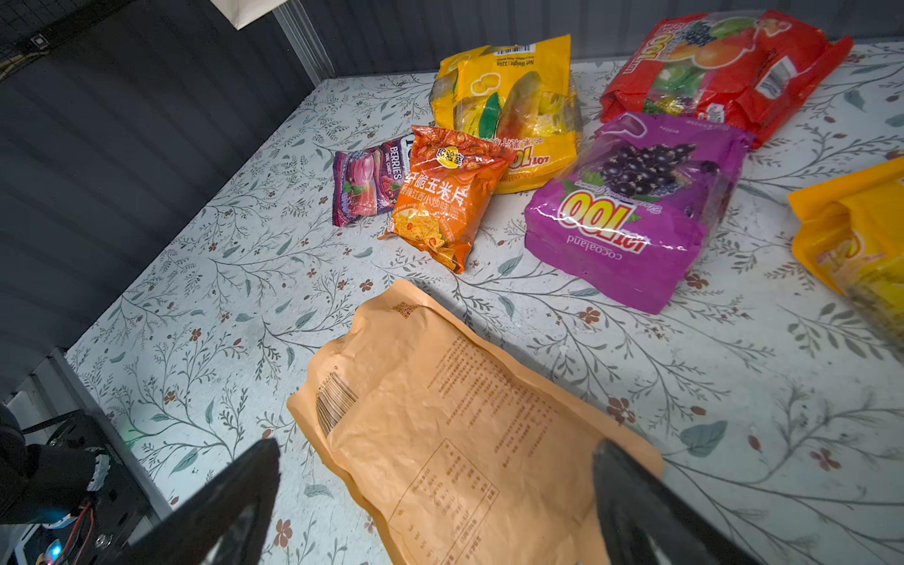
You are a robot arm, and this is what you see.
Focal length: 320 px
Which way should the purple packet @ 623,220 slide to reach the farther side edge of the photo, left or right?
left
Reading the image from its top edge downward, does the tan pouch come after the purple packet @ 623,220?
yes
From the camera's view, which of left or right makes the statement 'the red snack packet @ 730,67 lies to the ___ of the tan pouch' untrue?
left
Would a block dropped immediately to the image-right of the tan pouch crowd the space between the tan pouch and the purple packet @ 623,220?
yes
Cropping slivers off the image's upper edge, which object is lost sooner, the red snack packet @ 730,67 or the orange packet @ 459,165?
the red snack packet
